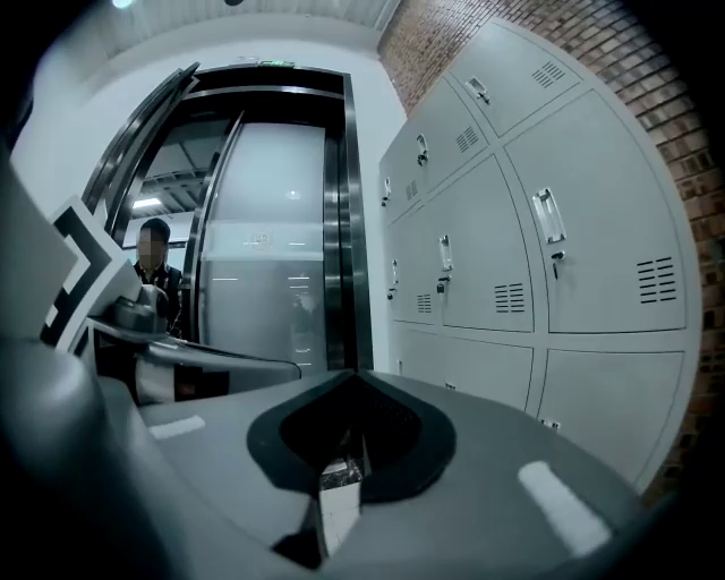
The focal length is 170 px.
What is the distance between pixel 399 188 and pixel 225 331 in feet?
3.589

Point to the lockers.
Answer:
(544, 262)

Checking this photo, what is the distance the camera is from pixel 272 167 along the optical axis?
35.91 inches

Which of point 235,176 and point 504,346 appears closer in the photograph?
point 504,346

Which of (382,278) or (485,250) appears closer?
(485,250)

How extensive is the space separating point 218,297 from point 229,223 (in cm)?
41.6

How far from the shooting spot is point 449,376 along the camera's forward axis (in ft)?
1.468

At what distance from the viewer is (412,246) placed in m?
0.629

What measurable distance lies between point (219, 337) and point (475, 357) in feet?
3.546

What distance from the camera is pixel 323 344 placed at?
2.916 ft

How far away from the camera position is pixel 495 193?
1.016ft

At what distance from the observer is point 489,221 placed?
336 millimetres

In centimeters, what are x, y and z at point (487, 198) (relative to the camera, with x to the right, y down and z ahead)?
(30.5, -21.5, 33.2)

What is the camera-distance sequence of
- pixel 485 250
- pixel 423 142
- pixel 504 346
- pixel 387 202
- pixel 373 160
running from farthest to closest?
1. pixel 373 160
2. pixel 387 202
3. pixel 423 142
4. pixel 485 250
5. pixel 504 346

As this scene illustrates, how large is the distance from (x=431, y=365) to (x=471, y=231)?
1.420 ft

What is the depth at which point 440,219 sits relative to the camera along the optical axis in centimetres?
49.1

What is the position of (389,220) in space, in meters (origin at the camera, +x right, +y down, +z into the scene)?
(0.132, -0.325, 0.789)

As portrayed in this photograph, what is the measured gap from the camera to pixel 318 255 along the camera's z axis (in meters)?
0.945
